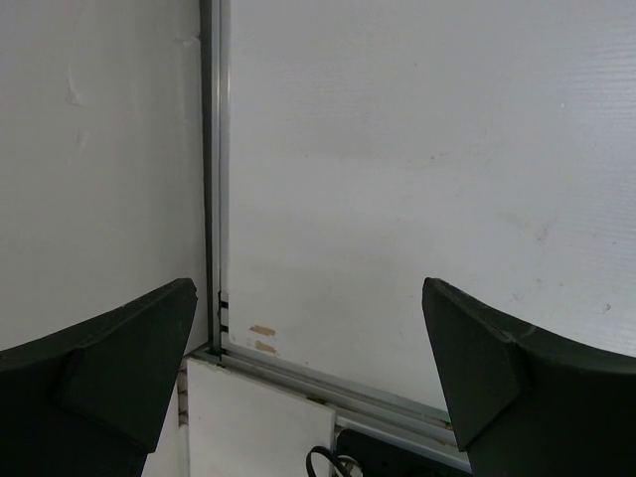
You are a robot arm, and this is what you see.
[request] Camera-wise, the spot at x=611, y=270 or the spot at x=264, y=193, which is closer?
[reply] spot at x=611, y=270
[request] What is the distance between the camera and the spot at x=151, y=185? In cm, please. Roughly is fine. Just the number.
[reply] 41
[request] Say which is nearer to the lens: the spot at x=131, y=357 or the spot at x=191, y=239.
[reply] spot at x=131, y=357
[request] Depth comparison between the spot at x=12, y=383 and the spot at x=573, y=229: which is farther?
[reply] spot at x=573, y=229
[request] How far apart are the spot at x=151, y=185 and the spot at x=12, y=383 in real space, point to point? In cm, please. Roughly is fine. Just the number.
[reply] 38
